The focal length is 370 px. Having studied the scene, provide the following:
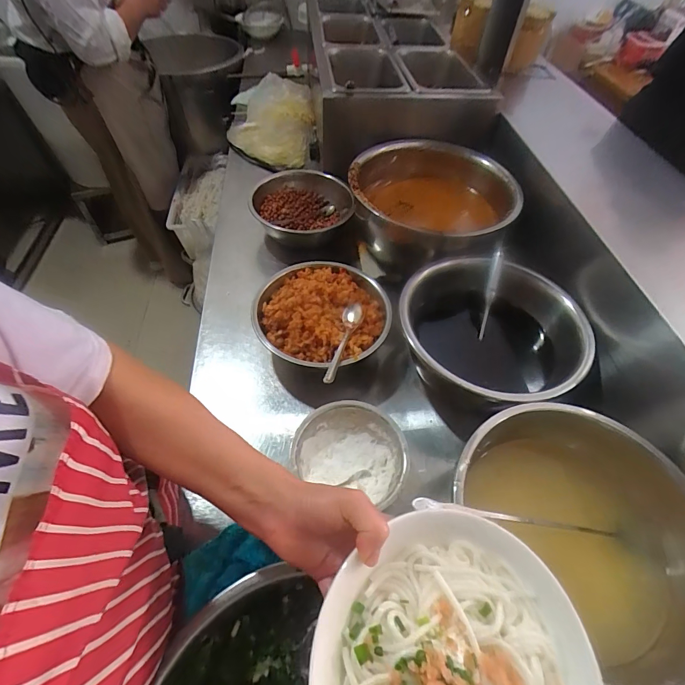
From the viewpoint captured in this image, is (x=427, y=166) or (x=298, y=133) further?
(x=298, y=133)

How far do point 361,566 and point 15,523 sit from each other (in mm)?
215

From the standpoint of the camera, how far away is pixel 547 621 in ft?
0.930

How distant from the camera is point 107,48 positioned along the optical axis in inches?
38.51

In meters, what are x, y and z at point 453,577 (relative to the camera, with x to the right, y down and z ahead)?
(0.086, 0.182, 0.289)

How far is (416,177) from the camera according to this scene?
0.826 m

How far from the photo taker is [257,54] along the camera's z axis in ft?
3.504

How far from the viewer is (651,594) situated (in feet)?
1.319

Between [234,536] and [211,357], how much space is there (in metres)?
0.280

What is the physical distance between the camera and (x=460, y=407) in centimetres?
56.4

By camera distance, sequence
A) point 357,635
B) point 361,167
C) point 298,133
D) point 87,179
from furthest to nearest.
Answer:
point 87,179, point 298,133, point 361,167, point 357,635

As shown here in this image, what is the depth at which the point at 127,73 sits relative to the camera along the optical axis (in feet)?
3.441

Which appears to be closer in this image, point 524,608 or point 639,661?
point 524,608

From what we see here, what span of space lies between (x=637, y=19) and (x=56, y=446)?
6.739 feet

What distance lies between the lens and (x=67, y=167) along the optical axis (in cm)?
161.4

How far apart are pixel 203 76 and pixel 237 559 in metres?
1.253

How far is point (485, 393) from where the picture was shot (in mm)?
472

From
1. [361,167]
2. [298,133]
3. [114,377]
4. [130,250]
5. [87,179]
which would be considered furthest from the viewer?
[130,250]

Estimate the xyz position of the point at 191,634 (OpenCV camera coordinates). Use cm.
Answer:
(-12.8, 24.7, 31.6)

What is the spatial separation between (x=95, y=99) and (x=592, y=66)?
182.0 centimetres

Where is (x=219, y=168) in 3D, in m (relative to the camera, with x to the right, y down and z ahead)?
(-0.465, -0.660, 1.415)

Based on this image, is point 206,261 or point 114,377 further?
point 206,261

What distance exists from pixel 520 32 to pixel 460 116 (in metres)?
0.396
